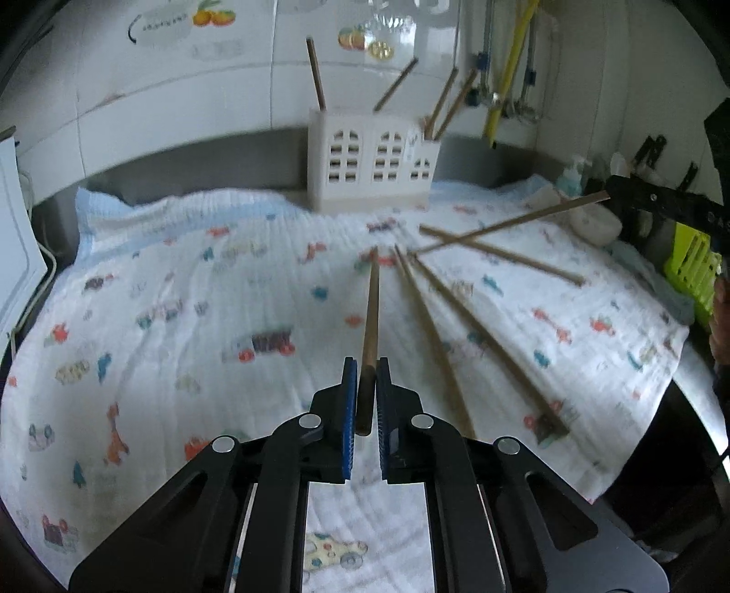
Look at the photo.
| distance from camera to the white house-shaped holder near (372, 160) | 34.0 centimeters |
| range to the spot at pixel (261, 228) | 32.9 centimeters |
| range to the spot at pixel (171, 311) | 20.7 centimeters |
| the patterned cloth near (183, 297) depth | 22.2 centimeters |
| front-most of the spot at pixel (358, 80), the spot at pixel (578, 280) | the spot at pixel (578, 280) |
